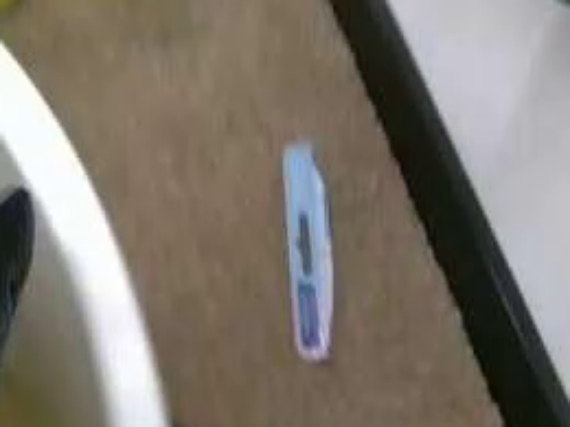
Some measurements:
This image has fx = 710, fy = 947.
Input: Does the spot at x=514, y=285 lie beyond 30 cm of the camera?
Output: Yes
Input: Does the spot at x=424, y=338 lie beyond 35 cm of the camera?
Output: Yes
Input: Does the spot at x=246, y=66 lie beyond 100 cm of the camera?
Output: No
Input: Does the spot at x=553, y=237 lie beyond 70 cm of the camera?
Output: No
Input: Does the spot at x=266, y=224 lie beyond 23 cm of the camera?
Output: Yes
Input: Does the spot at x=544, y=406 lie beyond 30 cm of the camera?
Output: Yes
